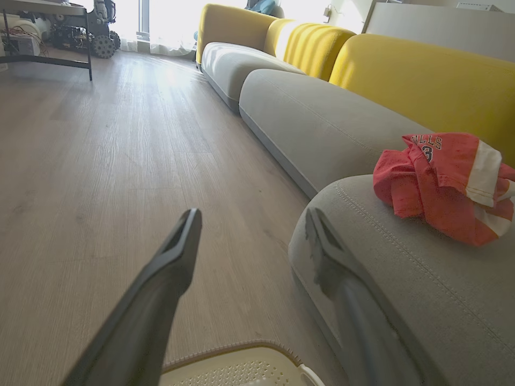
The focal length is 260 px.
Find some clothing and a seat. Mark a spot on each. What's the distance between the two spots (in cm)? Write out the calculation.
Clothing: pixel (444, 182), depth ~ 37.6 cm
Seat: pixel (456, 300), depth ~ 33.7 cm
Offset in the image plane ~ 15.7 cm
Depth offset = 37.6 - 33.7 = 3.9 cm
Distance = sqrt(offset in the image plane**2 + depth offset**2) = sqrt(15.7**2 + 3.9**2) = 16.2 cm
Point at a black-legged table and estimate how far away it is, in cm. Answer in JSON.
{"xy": [26, 59], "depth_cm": 178.9}
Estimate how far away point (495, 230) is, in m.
0.363
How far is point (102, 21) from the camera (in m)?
2.613
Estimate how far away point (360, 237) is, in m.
0.455
